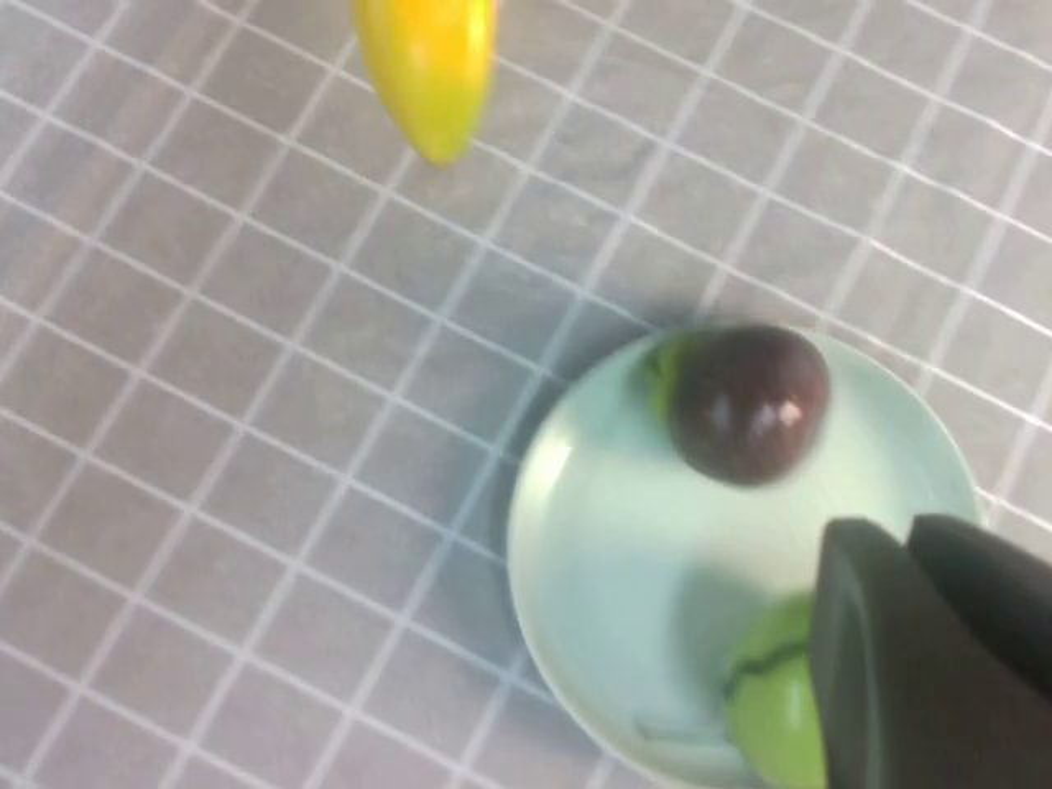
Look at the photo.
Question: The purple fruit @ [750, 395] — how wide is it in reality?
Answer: I'd say 6.0 centimeters.

